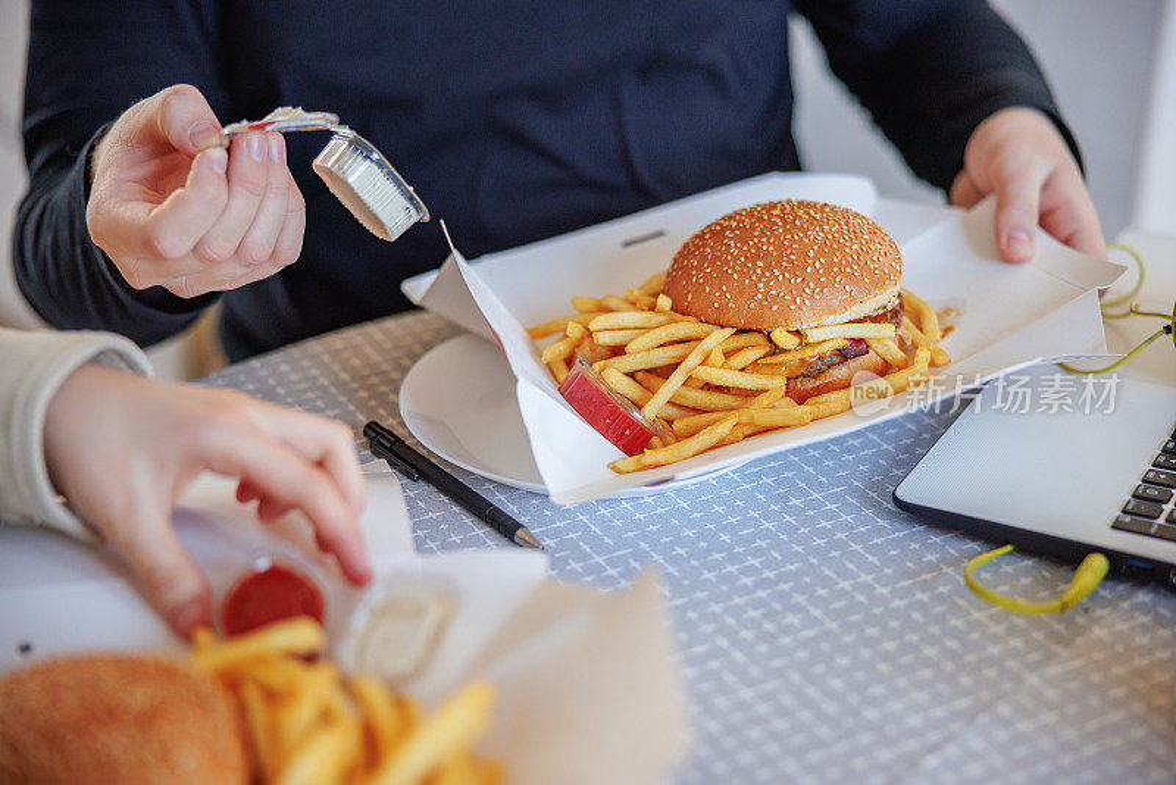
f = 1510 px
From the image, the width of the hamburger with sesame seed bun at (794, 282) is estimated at 115 millimetres.
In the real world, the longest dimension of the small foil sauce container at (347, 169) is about 85 millimetres.
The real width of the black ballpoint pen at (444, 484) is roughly 9 millimetres.
